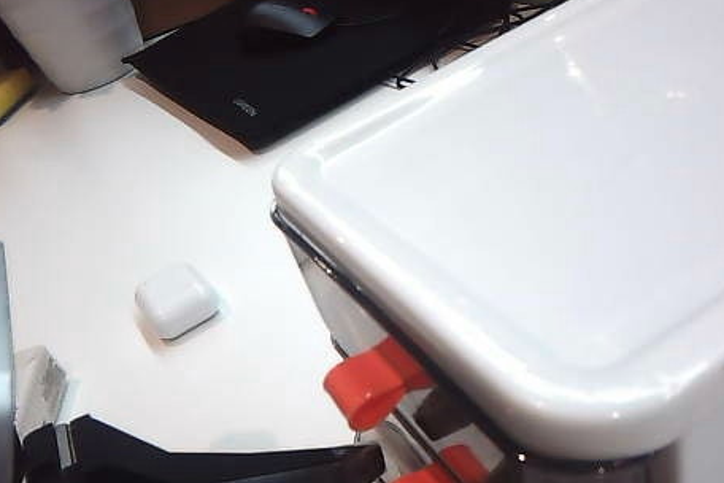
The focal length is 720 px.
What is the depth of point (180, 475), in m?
0.191
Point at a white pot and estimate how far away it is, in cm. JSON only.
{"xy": [70, 13], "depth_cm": 80.6}
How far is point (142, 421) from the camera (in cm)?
38.6
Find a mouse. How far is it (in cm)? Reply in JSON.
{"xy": [275, 15], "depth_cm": 69.5}
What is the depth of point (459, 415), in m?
0.135
